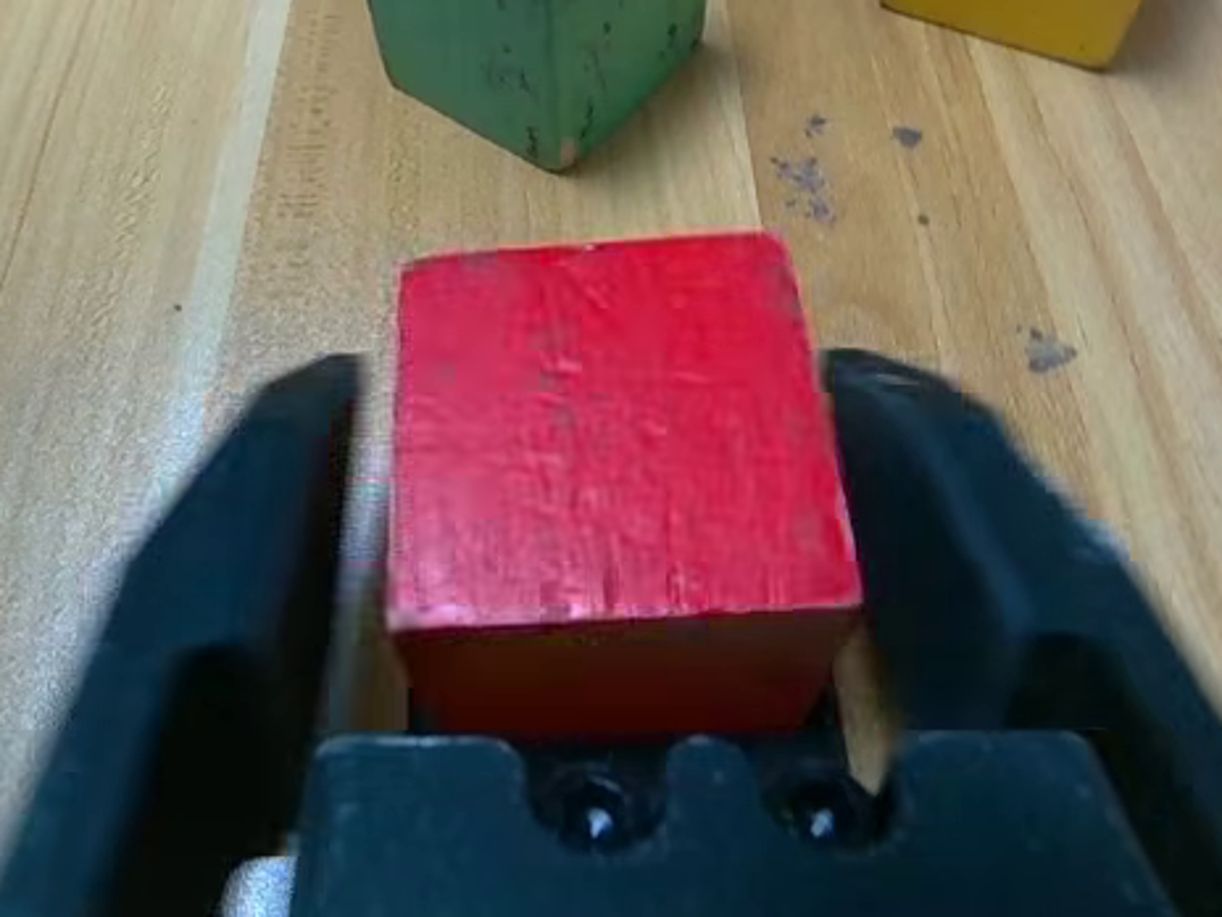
(1) What's the red block's width?
Solution: About 4.1 centimeters across.
(2) From this vantage point, how far off is the red block?
Solution: The red block sits about 9.3 centimeters away.
